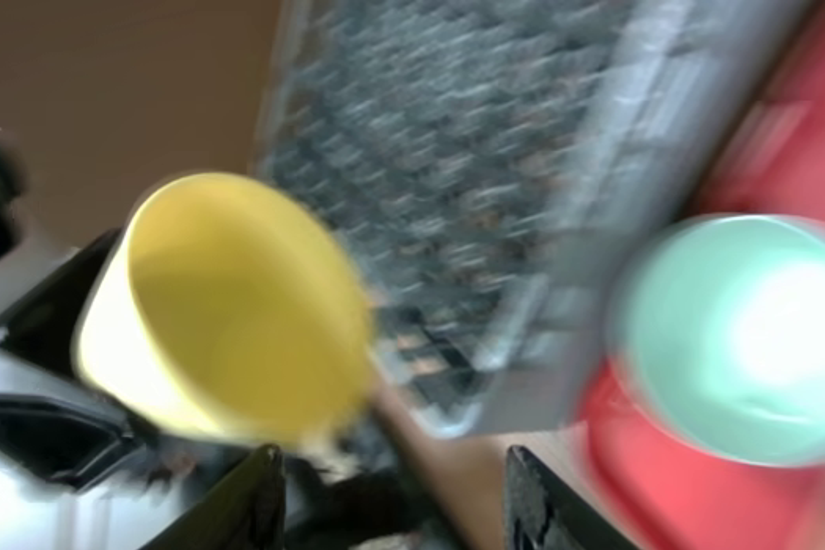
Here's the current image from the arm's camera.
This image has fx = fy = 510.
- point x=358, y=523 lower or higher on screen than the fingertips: lower
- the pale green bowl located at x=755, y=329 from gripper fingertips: 27 cm
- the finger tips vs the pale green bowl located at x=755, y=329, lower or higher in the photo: lower
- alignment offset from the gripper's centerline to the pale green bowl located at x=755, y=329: right by 20 cm, then down by 7 cm
